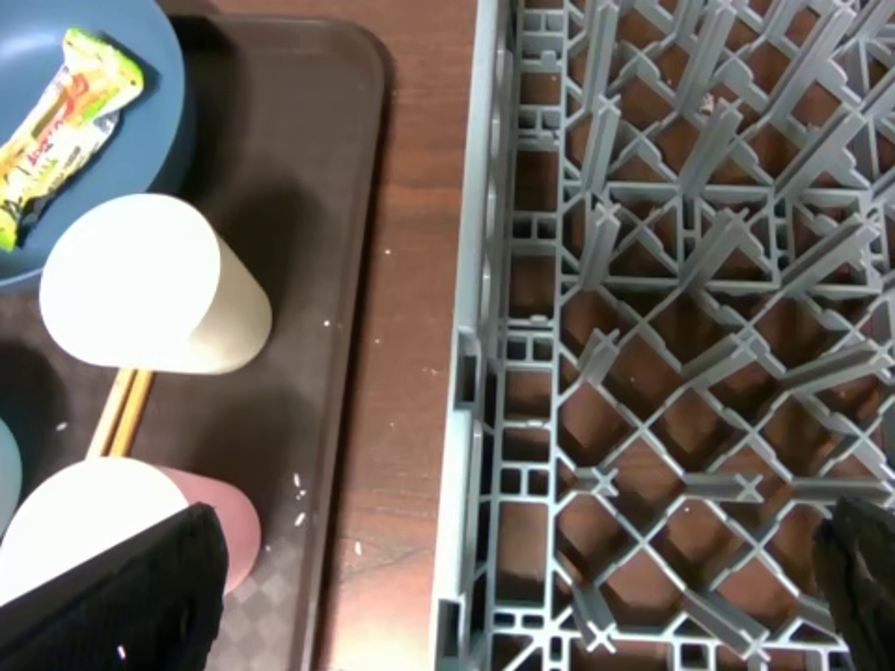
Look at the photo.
If someone blew on the white cup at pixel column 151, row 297 from the side facing away from the middle of the photo, which way would it drift in the image, left or right? Answer: Right
If the white cup were moved across to the opposite side of the gripper, which way would it go in the image, left or right? Answer: Right
Scanning this image left to right, as in English, would you reach the dishwasher rack at pixel column 785, row 317 after or before the centre? Answer: After
